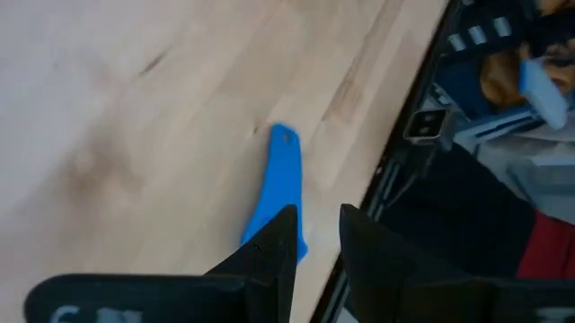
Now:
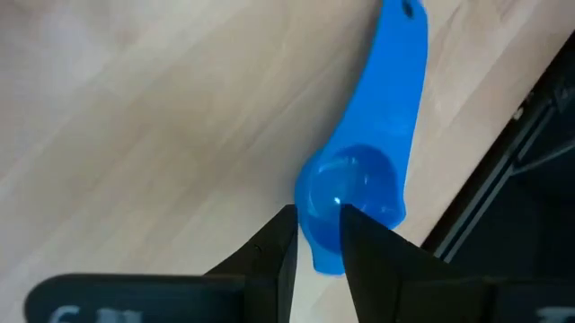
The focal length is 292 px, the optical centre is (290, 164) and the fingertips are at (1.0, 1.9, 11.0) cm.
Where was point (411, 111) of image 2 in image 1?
[295, 193]
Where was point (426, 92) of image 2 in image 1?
[306, 178]
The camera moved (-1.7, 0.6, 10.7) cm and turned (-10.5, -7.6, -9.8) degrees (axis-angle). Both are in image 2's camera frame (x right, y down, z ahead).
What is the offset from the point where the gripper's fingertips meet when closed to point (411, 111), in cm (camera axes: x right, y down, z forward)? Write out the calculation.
In image 1: (295, 193)
Lens distortion: small
With the camera's turn undone = (295, 193) rotated by (10.5, 7.6, 9.8) degrees = (333, 143)
Shift in x = 333 - 411 = -78 px
Pixels from centre = 333 - 290 = 43 px
Depth = (focal length * move right - pixels from centre * move ahead) / shift = (292 * (-1.7) - 43 * 10.7) / (-78) = (-496.4 - 460.1) / (-78) = -956.5 / (-78) = 12.3 cm
Right of the camera = (x - centre x) * depth / focal length = (411 - 290) * 12.3 / 292 = 5.1 cm
Down from the camera = (y - centre y) * depth / focal length = (111 - 164) * 12.3 / 292 = -2.2 cm
Offset = (right, down, depth) - fingertips = (5.1, -2.2, 12.3) - (1.0, 1.9, 11.0) = (4.1, -4.1, 1.3) cm
Would the fingertips close on that exact spot? no
